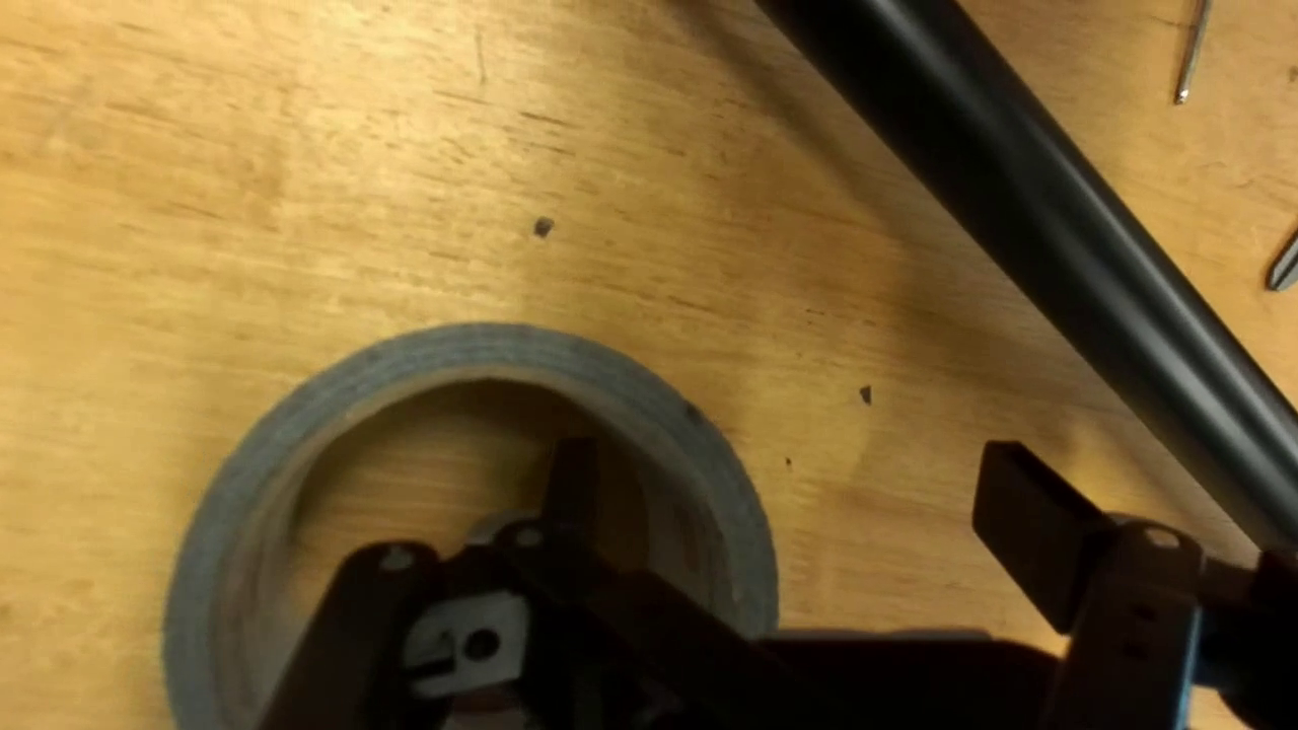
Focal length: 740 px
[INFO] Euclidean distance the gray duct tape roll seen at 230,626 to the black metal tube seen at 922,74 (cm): 15.4
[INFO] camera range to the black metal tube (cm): 14.6
